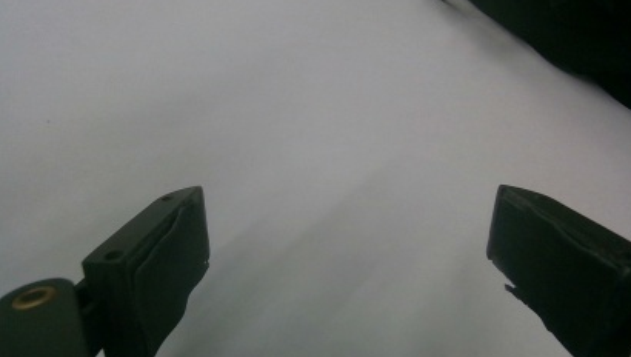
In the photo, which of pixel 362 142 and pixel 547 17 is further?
pixel 547 17

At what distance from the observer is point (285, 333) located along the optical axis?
113mm

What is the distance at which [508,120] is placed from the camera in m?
0.188

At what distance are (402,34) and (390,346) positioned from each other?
176 mm

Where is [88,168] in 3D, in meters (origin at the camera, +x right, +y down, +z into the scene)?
(-0.088, -0.004, 0.129)

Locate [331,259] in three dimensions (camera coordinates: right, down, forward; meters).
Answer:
(0.006, 0.031, 0.129)

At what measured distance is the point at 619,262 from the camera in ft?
0.198

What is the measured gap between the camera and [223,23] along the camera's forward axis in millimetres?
183

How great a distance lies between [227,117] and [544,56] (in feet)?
0.716

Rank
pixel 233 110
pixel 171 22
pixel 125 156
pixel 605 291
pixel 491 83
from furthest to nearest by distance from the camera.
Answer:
pixel 491 83 > pixel 171 22 > pixel 233 110 > pixel 125 156 > pixel 605 291

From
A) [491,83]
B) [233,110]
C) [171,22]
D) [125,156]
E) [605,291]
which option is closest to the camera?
[605,291]

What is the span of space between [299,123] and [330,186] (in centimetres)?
3.5

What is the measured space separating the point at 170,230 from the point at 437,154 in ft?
0.436

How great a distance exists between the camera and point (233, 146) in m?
0.146

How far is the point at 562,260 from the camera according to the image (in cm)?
7.0

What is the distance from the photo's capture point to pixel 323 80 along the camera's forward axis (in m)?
0.176

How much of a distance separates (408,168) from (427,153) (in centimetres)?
1.5

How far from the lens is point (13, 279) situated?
0.348ft

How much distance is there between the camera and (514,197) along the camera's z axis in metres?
0.084

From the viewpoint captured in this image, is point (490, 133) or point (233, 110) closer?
point (233, 110)

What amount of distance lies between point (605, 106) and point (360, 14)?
0.166 meters

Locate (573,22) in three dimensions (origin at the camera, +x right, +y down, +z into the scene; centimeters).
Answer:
(17.0, -10.3, 22.1)
